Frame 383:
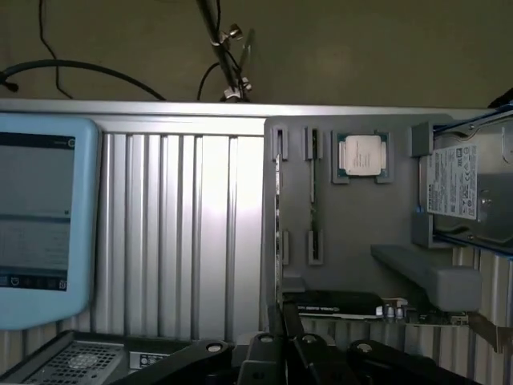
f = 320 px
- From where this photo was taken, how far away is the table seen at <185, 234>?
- 14.3 inches
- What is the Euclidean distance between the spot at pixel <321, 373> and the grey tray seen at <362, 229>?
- 11.2 inches
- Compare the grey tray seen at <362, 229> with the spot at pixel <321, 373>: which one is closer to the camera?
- The spot at pixel <321, 373>
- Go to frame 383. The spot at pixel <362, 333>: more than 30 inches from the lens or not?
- No
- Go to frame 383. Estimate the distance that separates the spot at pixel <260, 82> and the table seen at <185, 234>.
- 38.5 inches
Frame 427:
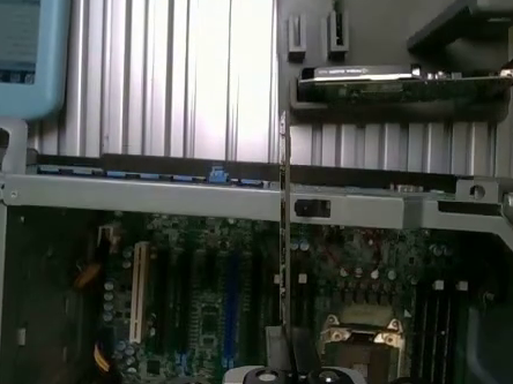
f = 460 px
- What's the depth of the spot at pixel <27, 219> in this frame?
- 11.1 inches
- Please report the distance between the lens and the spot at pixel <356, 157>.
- 16.4 inches
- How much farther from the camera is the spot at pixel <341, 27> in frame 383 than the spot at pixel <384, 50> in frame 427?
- 31.6 inches
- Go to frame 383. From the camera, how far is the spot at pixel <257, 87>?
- 47.7 inches
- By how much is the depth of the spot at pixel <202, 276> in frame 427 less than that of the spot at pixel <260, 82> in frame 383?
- 31.6 inches
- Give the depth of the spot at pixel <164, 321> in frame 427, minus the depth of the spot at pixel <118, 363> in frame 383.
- 3.3 inches
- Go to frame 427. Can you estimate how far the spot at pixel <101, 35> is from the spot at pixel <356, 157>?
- 10.3 inches
